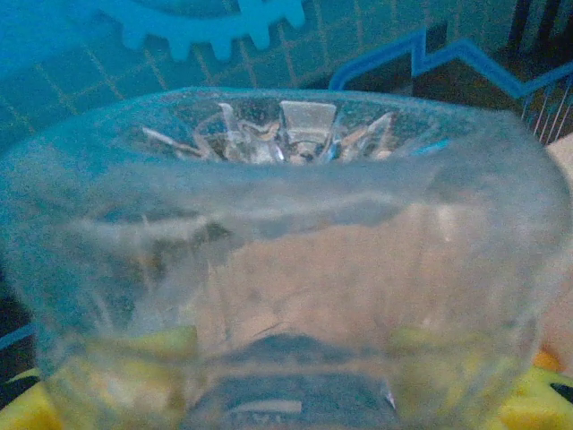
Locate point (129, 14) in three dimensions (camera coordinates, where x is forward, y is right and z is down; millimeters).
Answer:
(257, -117, -149)

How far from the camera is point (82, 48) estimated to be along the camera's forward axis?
0.260m

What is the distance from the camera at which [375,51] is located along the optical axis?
0.353 metres

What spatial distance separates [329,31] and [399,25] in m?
0.077

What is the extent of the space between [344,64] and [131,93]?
0.204 metres

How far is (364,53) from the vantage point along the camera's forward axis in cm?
35.0

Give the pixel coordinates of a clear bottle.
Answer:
[286, 225]

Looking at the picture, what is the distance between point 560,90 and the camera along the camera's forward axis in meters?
0.504

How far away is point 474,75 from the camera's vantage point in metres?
0.423

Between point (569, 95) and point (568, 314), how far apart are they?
0.492 m

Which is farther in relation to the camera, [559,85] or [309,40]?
[559,85]

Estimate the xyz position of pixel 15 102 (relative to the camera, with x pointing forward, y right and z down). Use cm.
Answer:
(26.7, -21.0, -8.7)

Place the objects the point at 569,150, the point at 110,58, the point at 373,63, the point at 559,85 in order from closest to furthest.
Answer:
the point at 110,58 → the point at 373,63 → the point at 559,85 → the point at 569,150

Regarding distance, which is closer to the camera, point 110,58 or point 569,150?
point 110,58

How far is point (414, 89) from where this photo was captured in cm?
40.4

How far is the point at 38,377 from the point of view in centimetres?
6.3

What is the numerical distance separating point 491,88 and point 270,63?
0.308 metres

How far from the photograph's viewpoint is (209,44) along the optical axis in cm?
29.1
